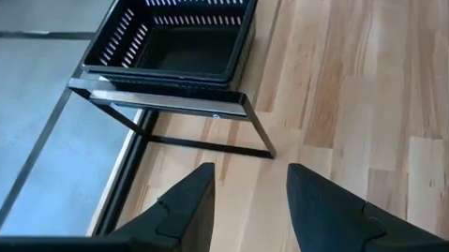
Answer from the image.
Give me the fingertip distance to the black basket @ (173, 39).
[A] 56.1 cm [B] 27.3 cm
B
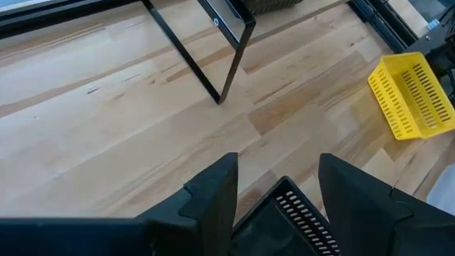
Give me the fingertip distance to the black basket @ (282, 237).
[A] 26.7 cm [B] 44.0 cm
A
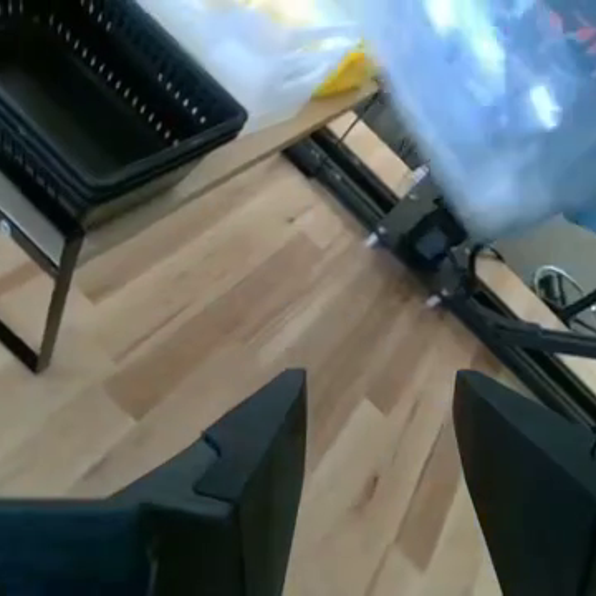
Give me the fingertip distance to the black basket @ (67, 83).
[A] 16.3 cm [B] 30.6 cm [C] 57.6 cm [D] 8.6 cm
B
